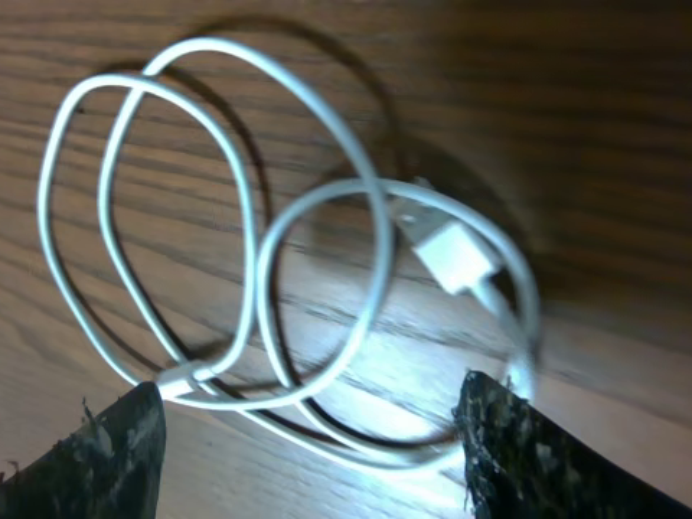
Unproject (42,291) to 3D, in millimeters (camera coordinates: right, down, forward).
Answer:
(-116, 12, 167)

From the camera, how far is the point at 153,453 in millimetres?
90

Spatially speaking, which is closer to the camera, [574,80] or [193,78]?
[574,80]

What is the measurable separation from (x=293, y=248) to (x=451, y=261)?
0.04 m

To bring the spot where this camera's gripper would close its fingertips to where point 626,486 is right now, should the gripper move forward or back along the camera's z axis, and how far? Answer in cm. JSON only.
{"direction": "back", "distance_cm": 3.0}

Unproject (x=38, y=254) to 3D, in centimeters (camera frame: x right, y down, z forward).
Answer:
(-11.4, -0.2, 16.3)

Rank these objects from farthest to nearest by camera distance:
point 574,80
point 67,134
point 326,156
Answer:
1. point 67,134
2. point 326,156
3. point 574,80

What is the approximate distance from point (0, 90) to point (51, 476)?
14.6 centimetres

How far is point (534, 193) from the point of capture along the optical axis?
106mm

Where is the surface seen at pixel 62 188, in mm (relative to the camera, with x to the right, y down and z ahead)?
(-96, -24, 149)

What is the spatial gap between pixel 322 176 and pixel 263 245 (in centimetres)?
2.6

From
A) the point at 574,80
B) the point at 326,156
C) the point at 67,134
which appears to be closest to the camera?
the point at 574,80

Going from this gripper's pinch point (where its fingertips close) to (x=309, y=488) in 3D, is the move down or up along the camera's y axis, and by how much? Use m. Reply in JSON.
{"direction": "down", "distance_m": 0.040}

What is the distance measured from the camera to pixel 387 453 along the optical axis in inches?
5.36

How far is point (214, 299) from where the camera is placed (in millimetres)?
142

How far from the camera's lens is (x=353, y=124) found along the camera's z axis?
0.372 feet

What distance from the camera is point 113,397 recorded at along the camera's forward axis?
0.562ft

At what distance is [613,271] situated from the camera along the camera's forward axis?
106 mm

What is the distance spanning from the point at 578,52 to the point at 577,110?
0.036 feet

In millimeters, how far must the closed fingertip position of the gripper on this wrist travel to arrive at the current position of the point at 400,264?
48

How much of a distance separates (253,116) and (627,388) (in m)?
0.11

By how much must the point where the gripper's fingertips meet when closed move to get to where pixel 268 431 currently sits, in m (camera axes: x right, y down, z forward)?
(-0.016, 0.022, 0.056)

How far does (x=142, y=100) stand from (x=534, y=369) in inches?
5.03

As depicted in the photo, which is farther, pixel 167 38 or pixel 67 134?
pixel 67 134

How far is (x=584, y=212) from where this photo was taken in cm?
10.4

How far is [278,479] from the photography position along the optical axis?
155 mm
